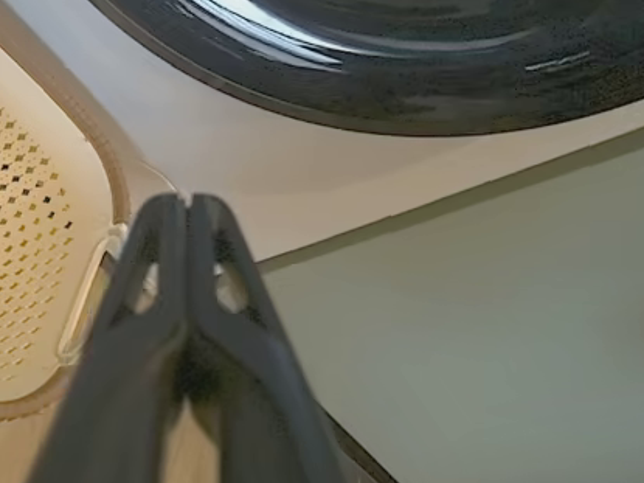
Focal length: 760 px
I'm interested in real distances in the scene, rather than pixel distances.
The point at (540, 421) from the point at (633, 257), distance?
9.5 in
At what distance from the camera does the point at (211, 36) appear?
17.8 in
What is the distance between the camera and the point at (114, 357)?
3.2 in
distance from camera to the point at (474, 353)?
27.9 in
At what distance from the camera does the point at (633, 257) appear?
23.2 in
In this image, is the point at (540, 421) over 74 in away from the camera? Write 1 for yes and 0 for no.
0
